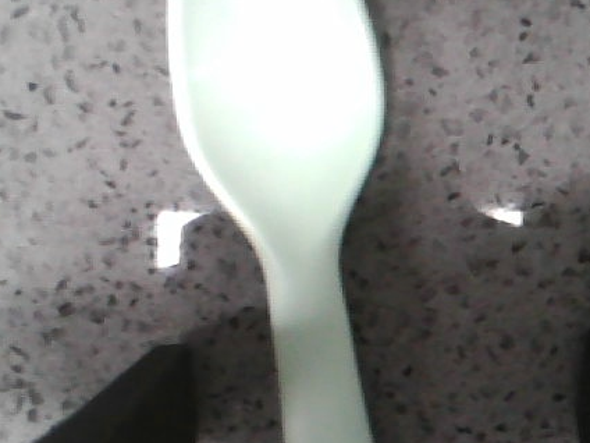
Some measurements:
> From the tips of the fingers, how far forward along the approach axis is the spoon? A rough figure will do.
5 mm
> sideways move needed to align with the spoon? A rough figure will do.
17 mm to the left
